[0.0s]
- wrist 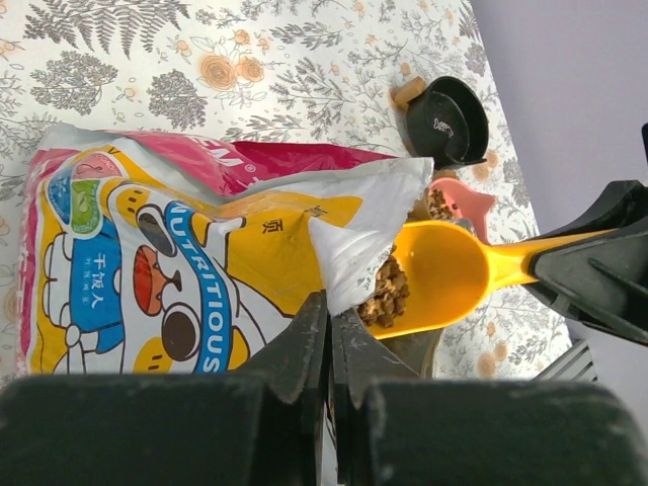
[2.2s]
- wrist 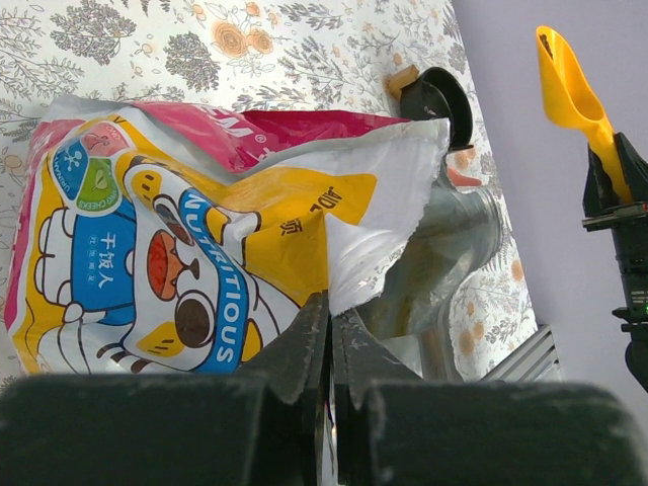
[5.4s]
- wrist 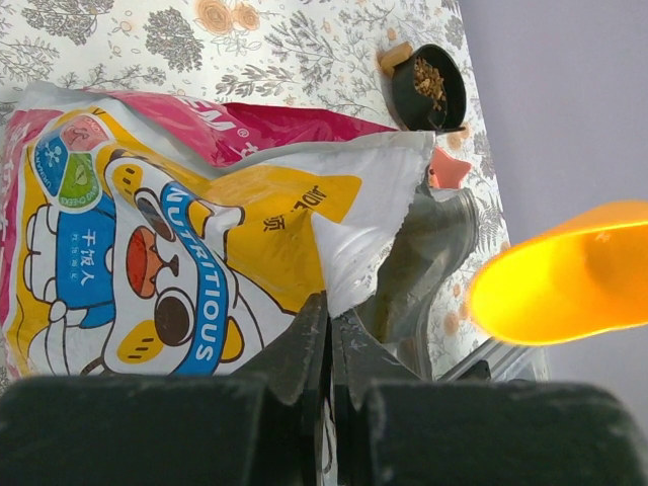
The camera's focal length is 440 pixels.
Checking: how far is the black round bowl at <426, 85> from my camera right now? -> About 63.9 cm
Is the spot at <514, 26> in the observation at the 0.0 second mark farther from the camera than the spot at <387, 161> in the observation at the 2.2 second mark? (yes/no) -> Yes
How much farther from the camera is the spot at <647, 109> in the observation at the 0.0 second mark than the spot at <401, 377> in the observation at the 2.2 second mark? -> 53.2 cm
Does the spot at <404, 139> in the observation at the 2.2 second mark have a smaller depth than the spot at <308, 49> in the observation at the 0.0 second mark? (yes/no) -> Yes
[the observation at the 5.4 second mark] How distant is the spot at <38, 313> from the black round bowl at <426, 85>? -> About 57.6 cm
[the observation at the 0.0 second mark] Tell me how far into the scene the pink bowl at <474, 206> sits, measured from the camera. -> About 59.4 cm
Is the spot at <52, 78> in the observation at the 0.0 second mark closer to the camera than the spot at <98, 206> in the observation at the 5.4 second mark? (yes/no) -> No
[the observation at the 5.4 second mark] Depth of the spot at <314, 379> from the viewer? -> About 7.9 cm
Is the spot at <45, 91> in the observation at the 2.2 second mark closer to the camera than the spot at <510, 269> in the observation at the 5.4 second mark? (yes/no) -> No
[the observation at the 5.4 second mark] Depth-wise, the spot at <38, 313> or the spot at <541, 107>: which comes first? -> The spot at <38, 313>
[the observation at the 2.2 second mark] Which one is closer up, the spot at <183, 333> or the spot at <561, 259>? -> The spot at <183, 333>
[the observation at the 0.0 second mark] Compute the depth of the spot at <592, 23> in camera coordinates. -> About 63.9 cm
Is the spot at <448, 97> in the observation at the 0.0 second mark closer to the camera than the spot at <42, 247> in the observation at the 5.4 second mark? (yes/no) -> No
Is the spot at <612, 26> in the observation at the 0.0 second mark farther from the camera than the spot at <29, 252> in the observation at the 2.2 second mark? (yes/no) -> Yes
